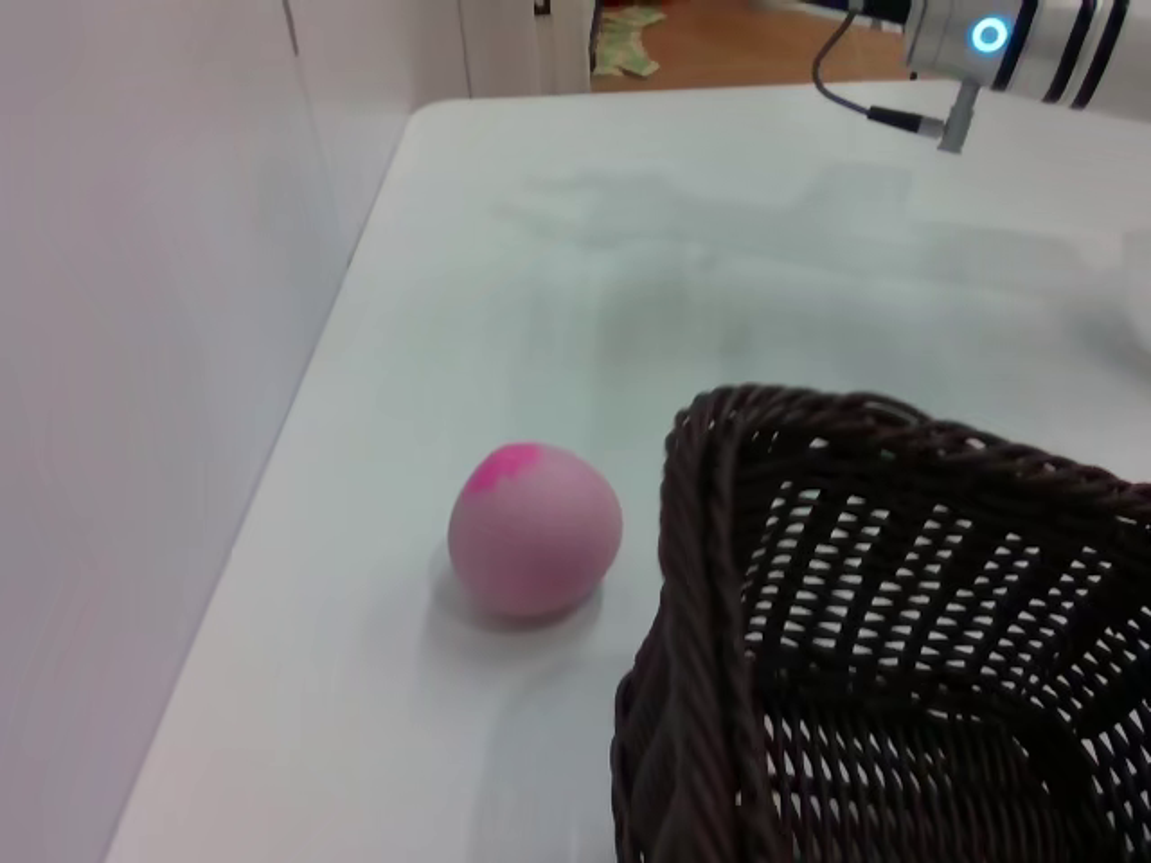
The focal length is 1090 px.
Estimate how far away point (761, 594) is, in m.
0.352
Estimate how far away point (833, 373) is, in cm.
52.8
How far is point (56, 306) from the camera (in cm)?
33.3
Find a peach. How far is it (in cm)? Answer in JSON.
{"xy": [535, 531], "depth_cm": 38.6}
